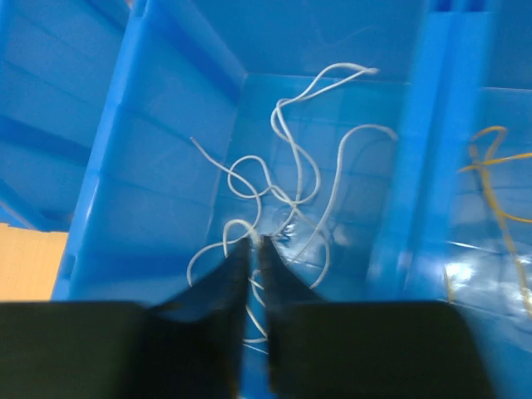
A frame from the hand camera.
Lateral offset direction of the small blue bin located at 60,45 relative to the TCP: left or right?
Left

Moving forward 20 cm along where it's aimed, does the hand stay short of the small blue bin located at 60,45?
No

